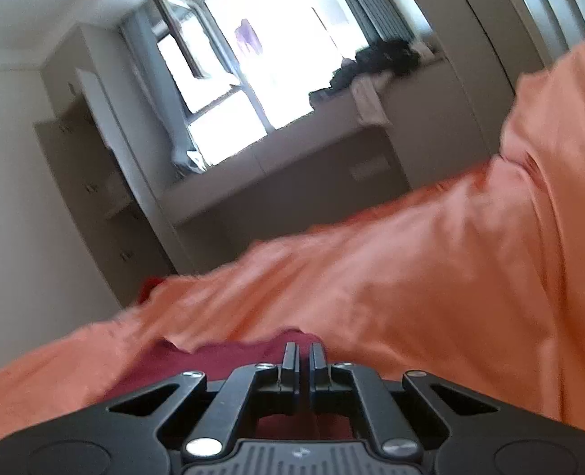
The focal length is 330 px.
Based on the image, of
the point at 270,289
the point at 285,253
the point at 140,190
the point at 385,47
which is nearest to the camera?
the point at 270,289

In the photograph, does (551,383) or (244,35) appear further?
(244,35)

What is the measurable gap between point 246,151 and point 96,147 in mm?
1437

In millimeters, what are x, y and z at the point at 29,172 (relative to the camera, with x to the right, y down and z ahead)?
(-1772, -495, 1723)

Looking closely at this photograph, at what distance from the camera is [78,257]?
191.7 cm

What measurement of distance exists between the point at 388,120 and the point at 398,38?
1.826ft

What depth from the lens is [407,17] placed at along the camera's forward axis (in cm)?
163.6

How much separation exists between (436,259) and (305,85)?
2.49 metres

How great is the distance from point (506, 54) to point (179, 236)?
2201 mm

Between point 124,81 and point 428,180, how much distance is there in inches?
86.38

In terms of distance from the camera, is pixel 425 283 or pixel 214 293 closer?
pixel 425 283

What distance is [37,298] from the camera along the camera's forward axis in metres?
1.54

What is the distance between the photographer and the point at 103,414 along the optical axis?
5.8 centimetres

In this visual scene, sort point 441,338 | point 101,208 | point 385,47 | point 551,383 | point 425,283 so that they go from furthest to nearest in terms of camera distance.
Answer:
point 101,208 → point 385,47 → point 425,283 → point 441,338 → point 551,383

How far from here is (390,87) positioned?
1.52 meters

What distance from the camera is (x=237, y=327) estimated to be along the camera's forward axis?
18.42 inches

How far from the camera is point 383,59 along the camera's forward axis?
146.9 centimetres

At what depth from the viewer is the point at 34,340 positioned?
1422 millimetres

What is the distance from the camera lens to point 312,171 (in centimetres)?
228.3

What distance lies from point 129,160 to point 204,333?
1.75 meters

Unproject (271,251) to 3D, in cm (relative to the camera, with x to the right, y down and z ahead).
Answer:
(-4.6, 3.1, 74.0)

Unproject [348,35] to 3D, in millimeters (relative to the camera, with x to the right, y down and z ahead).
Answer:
(416, -1587, 2255)

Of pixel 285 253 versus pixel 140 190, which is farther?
pixel 140 190
